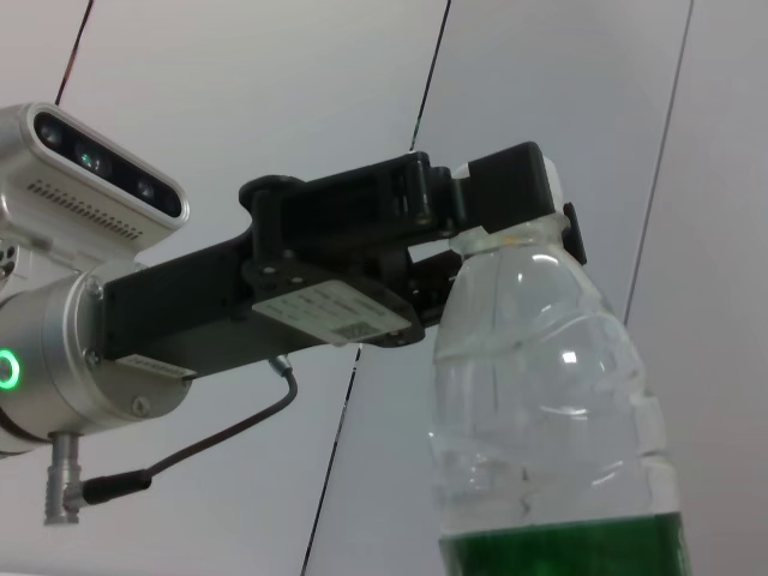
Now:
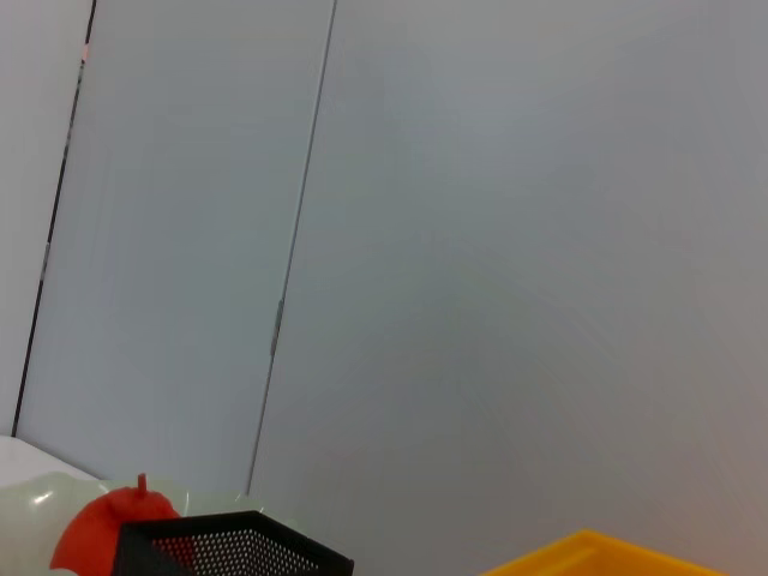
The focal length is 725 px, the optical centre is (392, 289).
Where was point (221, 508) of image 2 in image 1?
out of view
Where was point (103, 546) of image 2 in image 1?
out of view
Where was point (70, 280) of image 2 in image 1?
[361, 443]
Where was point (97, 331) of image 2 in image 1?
[384, 501]
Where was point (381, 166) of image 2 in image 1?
[712, 362]
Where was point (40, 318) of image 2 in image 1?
[330, 477]
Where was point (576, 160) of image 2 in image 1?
out of view
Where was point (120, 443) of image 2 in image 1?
out of view
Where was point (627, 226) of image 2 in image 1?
out of view
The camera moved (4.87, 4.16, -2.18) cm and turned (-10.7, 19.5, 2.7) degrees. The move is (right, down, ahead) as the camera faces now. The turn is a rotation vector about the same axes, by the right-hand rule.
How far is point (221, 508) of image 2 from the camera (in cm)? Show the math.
In image 1: out of view, so can't triangulate
Depth by eye ≈ 55.6 cm
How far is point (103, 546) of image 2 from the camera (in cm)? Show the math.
In image 1: out of view, so can't triangulate
Depth by eye ≈ 44.6 cm
